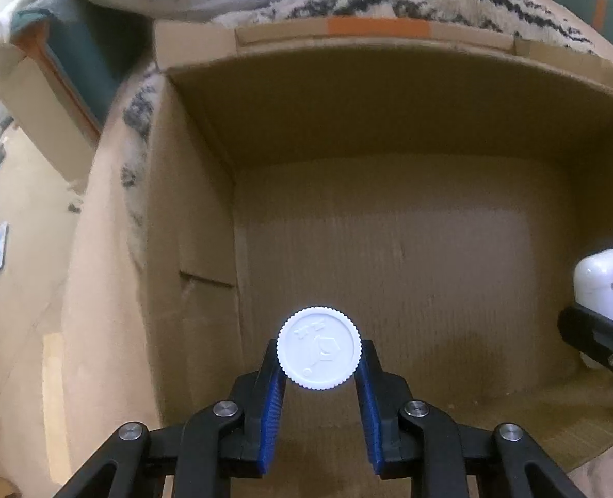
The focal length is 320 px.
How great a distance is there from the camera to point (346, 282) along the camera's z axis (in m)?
0.20

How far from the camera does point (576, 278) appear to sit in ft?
0.35

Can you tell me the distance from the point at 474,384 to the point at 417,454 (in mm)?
150

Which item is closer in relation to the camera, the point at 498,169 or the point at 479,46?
the point at 498,169

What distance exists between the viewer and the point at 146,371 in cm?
19.6

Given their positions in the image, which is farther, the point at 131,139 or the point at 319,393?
the point at 131,139

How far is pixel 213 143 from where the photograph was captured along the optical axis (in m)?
0.17

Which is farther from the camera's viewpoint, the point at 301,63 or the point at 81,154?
the point at 81,154

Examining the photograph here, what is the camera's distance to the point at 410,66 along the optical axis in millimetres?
118

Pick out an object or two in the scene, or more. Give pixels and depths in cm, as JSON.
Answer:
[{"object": "small bottle", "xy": [319, 348], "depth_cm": 9.3}]

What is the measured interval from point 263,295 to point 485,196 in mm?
169

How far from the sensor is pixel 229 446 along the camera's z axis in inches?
2.53

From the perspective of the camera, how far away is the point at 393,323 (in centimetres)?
18.9

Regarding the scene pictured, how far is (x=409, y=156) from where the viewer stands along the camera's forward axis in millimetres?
207

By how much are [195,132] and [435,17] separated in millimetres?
288

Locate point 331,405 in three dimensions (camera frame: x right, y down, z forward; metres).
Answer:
(0.015, 0.097, 0.180)

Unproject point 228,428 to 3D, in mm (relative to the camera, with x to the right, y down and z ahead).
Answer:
(-20, 44, 69)

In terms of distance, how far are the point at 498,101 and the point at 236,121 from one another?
0.14 metres
